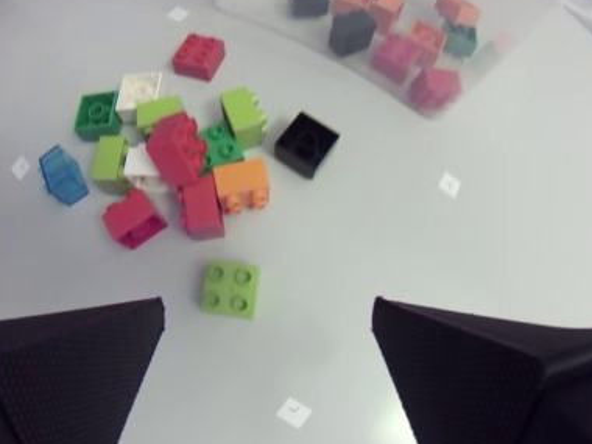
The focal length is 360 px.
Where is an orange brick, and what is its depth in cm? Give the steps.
Pixel: (240, 178)
Edge pixels: (216, 191), (267, 181)
Size in pixels = sqrt((267 - 216)^2 + (191 - 181)^2) = 52 px
Real size: about 3.0 cm
Distance = focal length * real size / size in pixels = 360 * 3.0 / 52 = 20.8 cm
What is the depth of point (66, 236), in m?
0.228
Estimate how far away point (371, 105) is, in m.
0.262
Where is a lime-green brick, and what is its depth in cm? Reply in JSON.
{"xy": [243, 116], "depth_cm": 22.0}
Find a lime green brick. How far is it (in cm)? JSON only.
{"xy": [159, 108], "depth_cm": 22.1}
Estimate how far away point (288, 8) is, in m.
0.241
